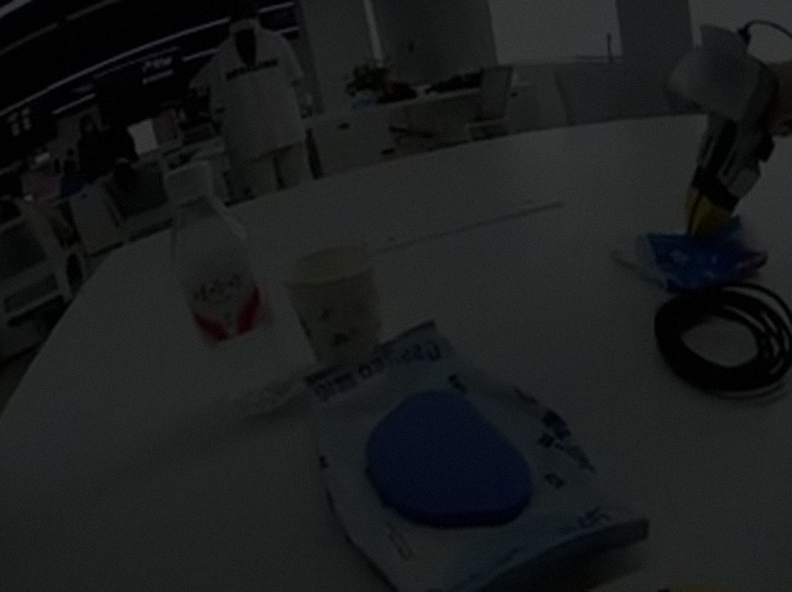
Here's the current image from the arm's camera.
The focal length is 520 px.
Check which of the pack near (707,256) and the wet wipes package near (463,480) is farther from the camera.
The farther one is the pack.

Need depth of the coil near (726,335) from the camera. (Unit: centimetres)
Close to 33.3 centimetres.

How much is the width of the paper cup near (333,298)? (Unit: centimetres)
About 5.8 centimetres, judging by the image.

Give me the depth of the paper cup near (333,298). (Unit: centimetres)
Maybe 32.7 centimetres.

